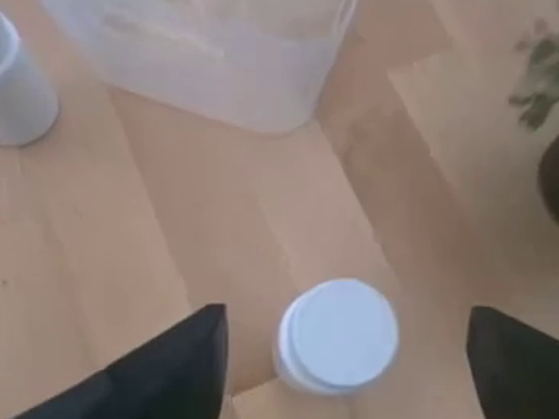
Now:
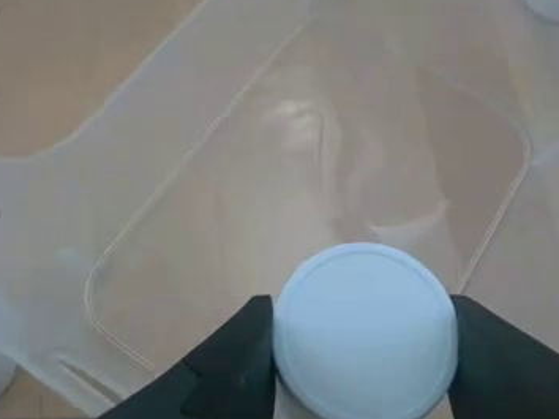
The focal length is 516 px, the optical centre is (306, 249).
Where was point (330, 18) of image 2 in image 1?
out of view
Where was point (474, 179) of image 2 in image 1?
out of view
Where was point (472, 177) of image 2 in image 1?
out of view
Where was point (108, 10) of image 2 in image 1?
out of view
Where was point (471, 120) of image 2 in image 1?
out of view
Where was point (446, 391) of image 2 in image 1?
on the gripper
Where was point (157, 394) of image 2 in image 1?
on the gripper
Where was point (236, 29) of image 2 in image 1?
out of view
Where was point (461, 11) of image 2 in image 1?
out of view
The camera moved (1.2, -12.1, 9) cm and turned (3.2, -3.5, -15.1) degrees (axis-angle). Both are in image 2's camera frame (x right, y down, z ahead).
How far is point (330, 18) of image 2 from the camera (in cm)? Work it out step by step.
Same point in image 1: out of view, so can't triangulate
Depth: about 23.7 cm
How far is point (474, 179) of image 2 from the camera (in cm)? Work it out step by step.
Same point in image 1: out of view, so can't triangulate
Depth: about 21.9 cm
